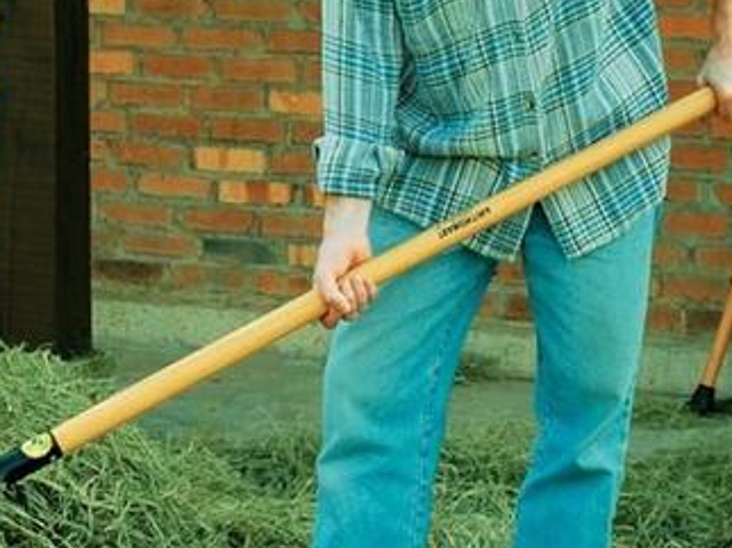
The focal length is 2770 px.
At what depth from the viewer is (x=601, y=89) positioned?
4091 mm

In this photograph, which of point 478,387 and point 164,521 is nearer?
point 164,521

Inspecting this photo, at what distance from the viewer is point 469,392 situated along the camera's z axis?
669 cm

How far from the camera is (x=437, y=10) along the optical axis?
4008 millimetres

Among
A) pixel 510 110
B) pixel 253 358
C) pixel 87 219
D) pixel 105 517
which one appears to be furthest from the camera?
pixel 253 358

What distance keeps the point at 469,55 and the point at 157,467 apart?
1.39 meters

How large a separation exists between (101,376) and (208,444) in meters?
0.27

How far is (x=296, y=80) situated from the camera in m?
7.05

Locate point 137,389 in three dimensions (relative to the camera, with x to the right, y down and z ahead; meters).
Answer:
(-0.34, 0.17, 4.13)

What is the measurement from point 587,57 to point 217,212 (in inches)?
127

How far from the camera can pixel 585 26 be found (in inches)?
160

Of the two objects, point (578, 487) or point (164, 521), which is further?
point (164, 521)

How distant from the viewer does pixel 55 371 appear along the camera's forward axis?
5410 mm

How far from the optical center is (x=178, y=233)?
727 centimetres

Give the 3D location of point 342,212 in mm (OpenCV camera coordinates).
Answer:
(-34, -88, 3995)

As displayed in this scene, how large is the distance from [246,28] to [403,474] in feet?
10.2

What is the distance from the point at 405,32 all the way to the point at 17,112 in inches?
75.5

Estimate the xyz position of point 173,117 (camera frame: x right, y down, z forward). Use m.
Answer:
(-0.50, -0.41, 7.22)

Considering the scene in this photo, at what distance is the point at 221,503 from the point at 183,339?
6.61 ft

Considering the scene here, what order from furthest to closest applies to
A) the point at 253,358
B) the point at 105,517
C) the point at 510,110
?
1. the point at 253,358
2. the point at 105,517
3. the point at 510,110

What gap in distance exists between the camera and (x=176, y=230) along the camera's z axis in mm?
7272

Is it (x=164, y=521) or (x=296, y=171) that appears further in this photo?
(x=296, y=171)

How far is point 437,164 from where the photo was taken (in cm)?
407
